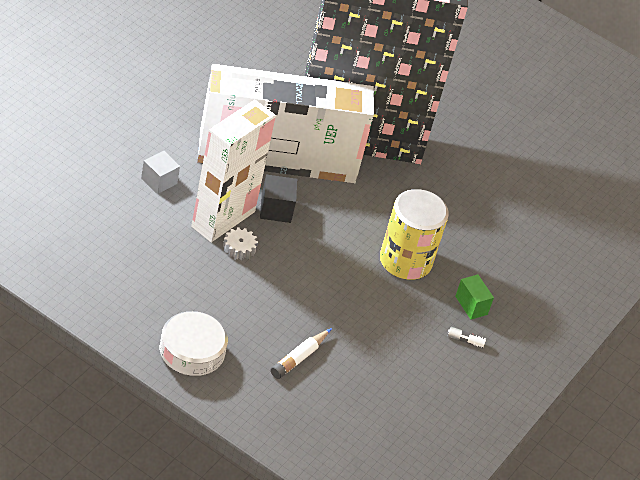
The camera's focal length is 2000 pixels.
Camera distance of the battery at (466, 337)?
[A] 1.27 metres
[B] 2.66 metres
-> B
I'd like to know the distance between the point at (434, 221) and the marker at (298, 355).
[A] 0.26 metres
[B] 0.14 metres
[C] 0.49 metres
-> A
Compute the depth of the point at (299, 309) in camera coordinates.
[A] 1.21 metres
[B] 2.66 metres
[C] 0.55 metres
[D] 5.84 metres
-> B
If I drew a straight line from the battery at (466, 337) to the point at (354, 109), how long would it be?
[A] 0.25 metres
[B] 0.12 metres
[C] 0.35 metres
[D] 0.18 metres
-> C
Depth of the box at (303, 122) from the viewer?
[A] 4.31 metres
[B] 2.75 metres
-> B
What depth would a depth sensor at the camera report for the marker at (298, 355)?
[A] 2.58 metres
[B] 1.62 metres
[C] 4.11 metres
[D] 1.02 metres
-> A
